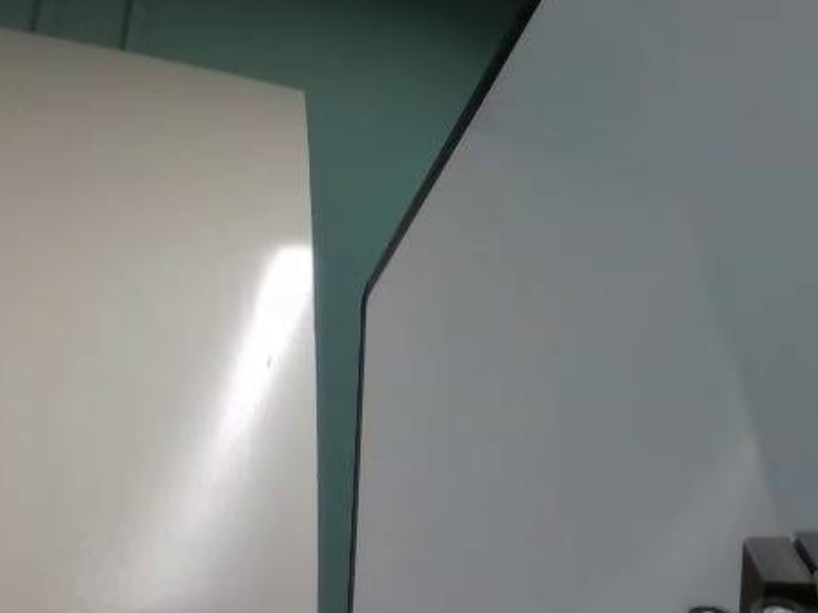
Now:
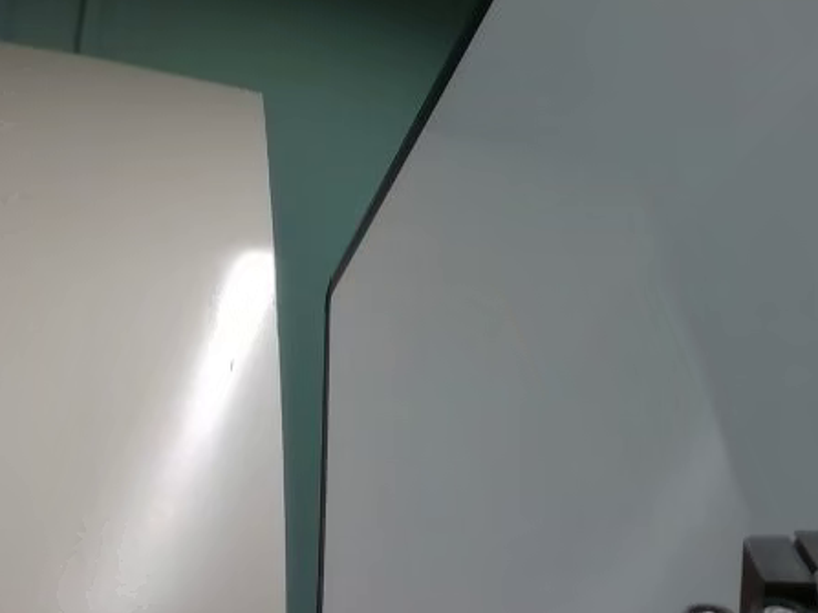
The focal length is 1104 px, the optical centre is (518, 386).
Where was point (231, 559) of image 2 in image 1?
[264, 553]
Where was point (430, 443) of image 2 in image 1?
[466, 444]
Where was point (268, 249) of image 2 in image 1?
[306, 247]
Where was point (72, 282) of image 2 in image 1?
[114, 276]
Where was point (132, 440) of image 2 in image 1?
[169, 433]
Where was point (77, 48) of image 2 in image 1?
[123, 44]
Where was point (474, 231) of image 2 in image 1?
[515, 233]
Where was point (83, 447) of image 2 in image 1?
[121, 439]
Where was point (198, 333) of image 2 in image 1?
[236, 329]
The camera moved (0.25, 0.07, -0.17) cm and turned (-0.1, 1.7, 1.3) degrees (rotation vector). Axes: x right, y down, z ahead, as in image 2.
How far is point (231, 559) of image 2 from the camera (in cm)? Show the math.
Same point in image 1: (264, 553)
Lens distortion: small
Corrected for the turn = (264, 553) rotated by (0.1, -1.7, -1.3) degrees = (233, 558)
Disparity in x = 233 − 231 = 2 px, too small to triangulate
Depth by eye ≈ 126.1 cm
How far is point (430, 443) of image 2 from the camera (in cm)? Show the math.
Same point in image 1: (466, 444)
Lens distortion: small
Corrected for the turn = (466, 444) rotated by (0.1, -1.7, -1.3) degrees = (434, 444)
Disparity in x = 434 − 430 = 4 px, too small to triangulate
Depth by eye ≈ 63.6 cm
